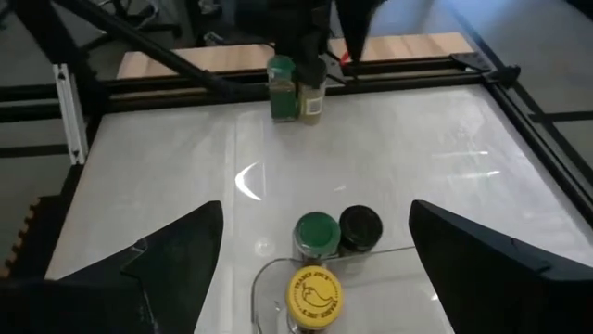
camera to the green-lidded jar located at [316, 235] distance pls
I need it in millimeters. Maybe 292 millimetres.
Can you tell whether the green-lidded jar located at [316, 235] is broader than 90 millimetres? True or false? False.
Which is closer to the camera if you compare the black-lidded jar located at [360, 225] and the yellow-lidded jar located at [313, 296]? That would be the yellow-lidded jar.
